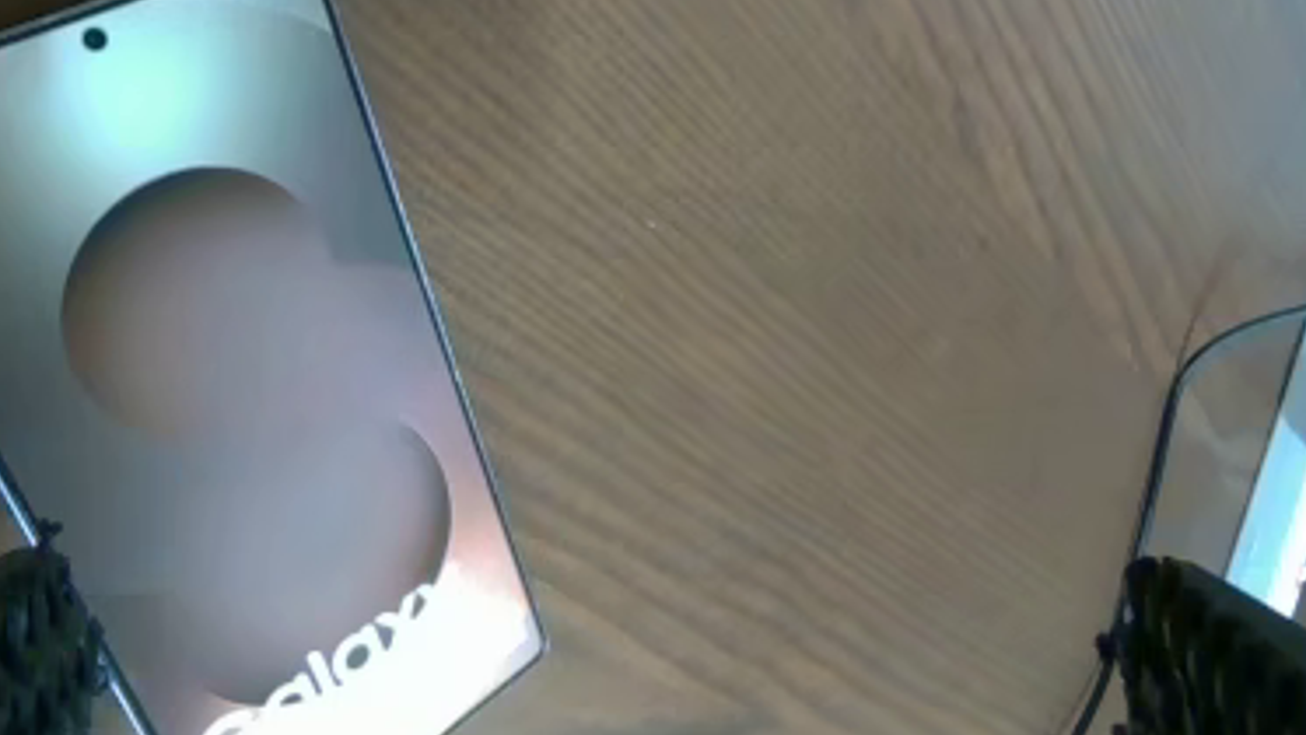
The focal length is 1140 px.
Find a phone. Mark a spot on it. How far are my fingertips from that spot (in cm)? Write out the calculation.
Where the fingertips would meet: at (620, 621), depth ≈ 9.5 cm
Phone: at (113, 183), depth ≈ 17.1 cm
Forward = object depth - fingertip depth = 17.1 - 9.5 = 7.6 cm
Right of the fingertips ≈ -7.7 cm
Down from the fingertips ≈ -3.9 cm
Total distance = √(forward² + right² + down²) = √(7.6² + (-7.7)² + (-3.9)²) = 11.5 cm
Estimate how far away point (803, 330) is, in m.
0.315
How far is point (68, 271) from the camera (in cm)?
16.8
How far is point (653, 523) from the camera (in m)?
0.284
